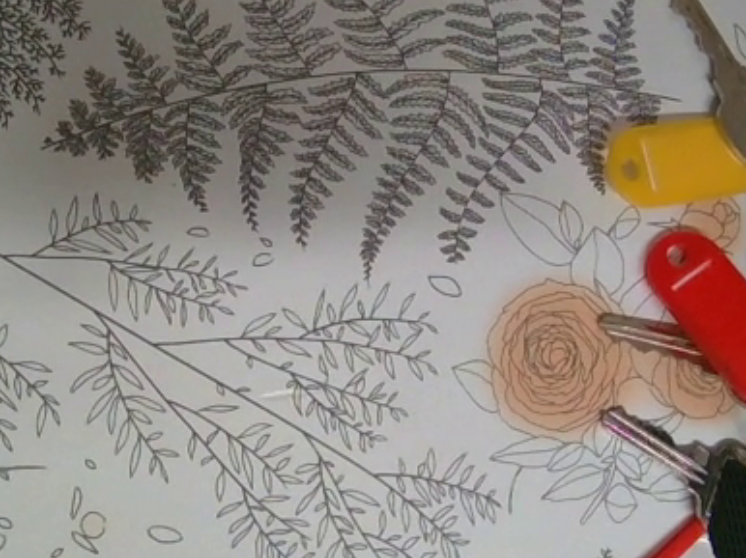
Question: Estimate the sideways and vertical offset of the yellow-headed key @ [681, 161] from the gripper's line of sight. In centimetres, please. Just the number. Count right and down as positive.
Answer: +8.9, -0.2

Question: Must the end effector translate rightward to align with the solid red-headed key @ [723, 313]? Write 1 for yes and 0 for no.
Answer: 1

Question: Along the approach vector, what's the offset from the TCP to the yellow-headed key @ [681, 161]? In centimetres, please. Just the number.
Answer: 11.4

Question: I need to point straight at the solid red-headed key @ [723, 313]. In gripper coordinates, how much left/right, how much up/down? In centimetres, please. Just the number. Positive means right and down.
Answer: +9.8, +3.1

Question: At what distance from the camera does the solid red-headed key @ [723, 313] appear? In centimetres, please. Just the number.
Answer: 19.0

